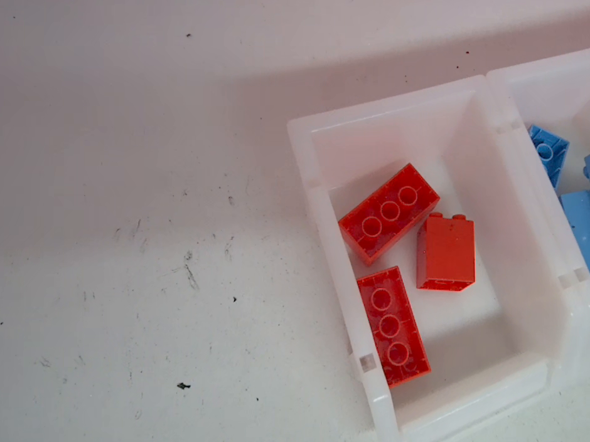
### I'm trying to tell which is farther from the camera, the containers seen at column 533, row 256 or the red bin seen at column 390, row 126.
the red bin

### I'm trying to tell which is farther from the camera, point column 107, row 19 or point column 584, row 110.
point column 107, row 19

### I'm trying to tell which is farther from the camera, point column 473, row 6 or point column 18, row 377.
point column 473, row 6

### distance from camera to point column 166, row 128?
around 0.330 m

### please estimate depth for point column 166, row 63
around 0.346 m

### How far is it from the red bin seen at column 390, row 126 over to the containers seen at column 533, row 256?
around 0.107 m

